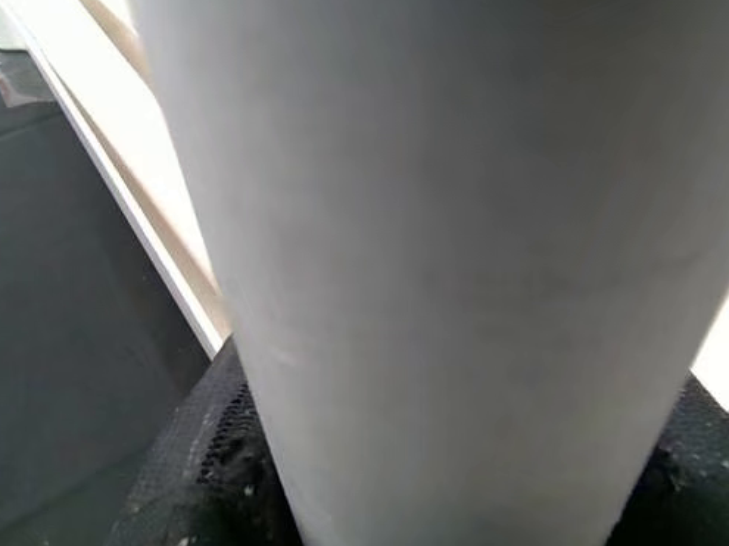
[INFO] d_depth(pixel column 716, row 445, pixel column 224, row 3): 2.2 centimeters
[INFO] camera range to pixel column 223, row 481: 6.4 centimeters
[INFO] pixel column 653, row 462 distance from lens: 6.4 centimeters
